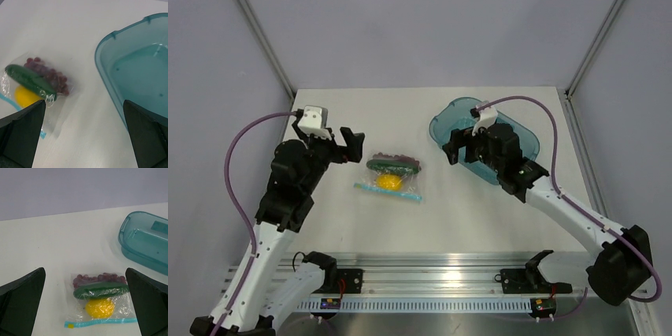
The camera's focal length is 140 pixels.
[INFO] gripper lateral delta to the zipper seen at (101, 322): right by 42 mm
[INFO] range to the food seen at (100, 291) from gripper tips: 244 mm
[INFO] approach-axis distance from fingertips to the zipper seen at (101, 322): 30 mm
